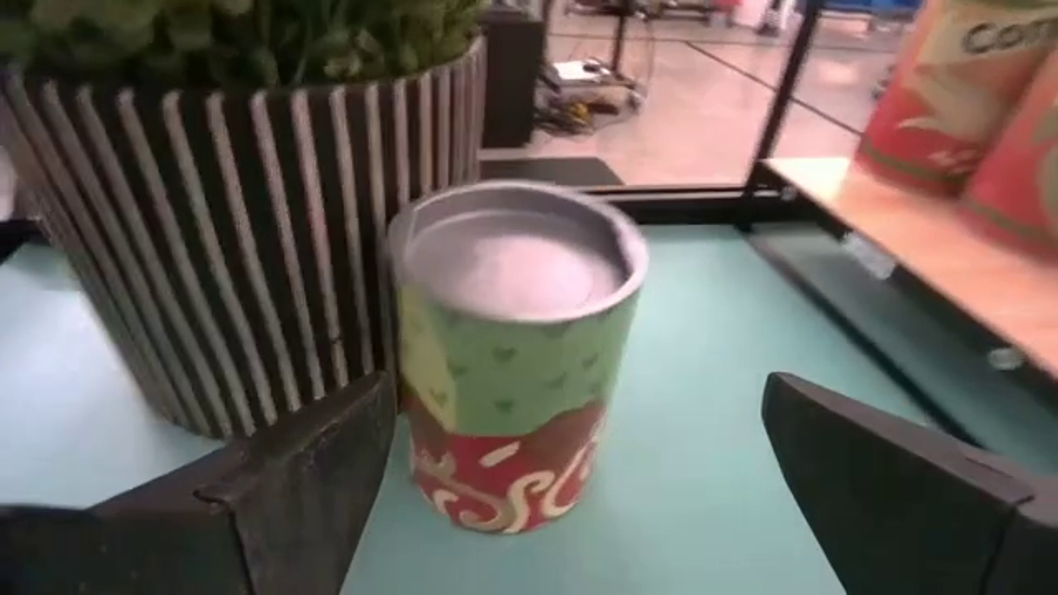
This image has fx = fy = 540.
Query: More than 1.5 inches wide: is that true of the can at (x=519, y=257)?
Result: yes
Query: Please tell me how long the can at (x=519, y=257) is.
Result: 3.7 inches
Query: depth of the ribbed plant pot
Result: 4.7 inches
